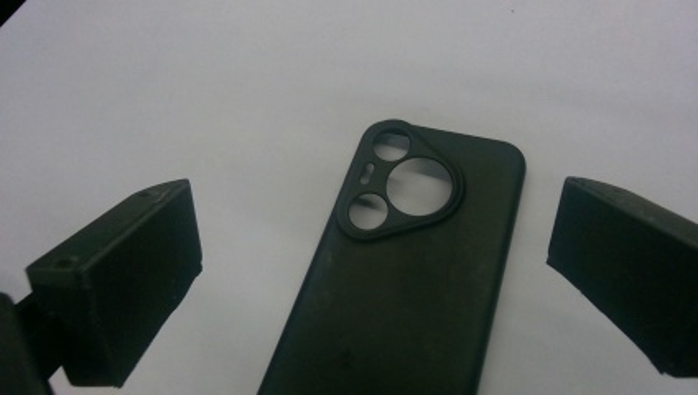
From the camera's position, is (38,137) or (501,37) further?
(38,137)

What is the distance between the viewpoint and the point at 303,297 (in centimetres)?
15.1

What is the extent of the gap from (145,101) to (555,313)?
0.267 m

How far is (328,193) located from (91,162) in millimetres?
165

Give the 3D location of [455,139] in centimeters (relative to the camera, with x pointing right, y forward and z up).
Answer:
(5.0, 16.7, 2.7)

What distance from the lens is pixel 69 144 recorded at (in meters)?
0.242

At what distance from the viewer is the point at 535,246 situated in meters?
0.148

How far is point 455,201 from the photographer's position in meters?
0.153

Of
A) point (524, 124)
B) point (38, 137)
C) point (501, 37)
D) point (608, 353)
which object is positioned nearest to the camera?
point (608, 353)

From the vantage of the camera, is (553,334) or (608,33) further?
(608,33)

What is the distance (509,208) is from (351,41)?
0.468 ft

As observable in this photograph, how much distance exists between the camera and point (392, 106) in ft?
0.642

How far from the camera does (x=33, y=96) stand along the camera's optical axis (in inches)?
10.85

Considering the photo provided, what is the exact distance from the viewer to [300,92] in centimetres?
21.5

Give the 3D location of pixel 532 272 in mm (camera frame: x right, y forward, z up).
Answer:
(75, 144, -31)

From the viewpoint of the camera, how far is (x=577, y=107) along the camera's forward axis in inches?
6.75

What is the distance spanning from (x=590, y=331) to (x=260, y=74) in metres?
0.217

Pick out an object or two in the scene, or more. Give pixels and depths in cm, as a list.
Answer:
- black phone case [412, 272]: 14.5 cm
